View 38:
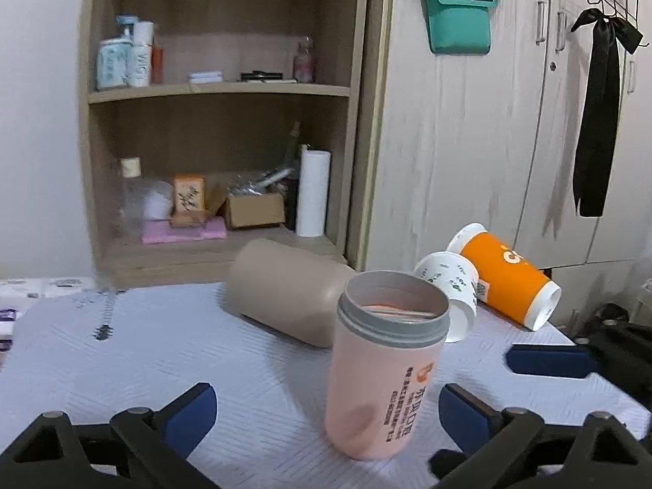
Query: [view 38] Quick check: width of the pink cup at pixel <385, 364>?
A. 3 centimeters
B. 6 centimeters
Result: B. 6 centimeters
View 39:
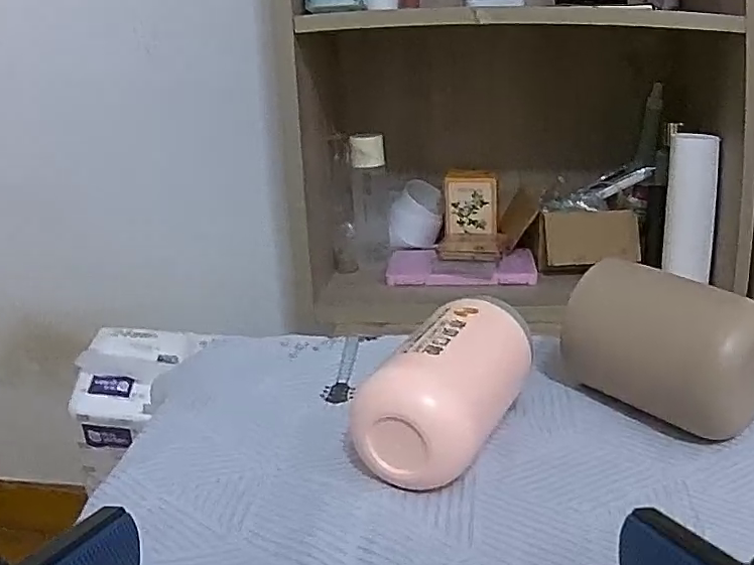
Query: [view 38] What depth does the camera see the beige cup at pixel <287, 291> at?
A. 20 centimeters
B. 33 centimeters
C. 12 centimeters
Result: B. 33 centimeters
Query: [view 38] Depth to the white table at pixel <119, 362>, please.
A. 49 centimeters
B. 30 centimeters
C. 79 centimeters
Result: B. 30 centimeters
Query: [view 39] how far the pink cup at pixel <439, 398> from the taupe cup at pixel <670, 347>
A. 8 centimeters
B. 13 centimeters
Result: B. 13 centimeters
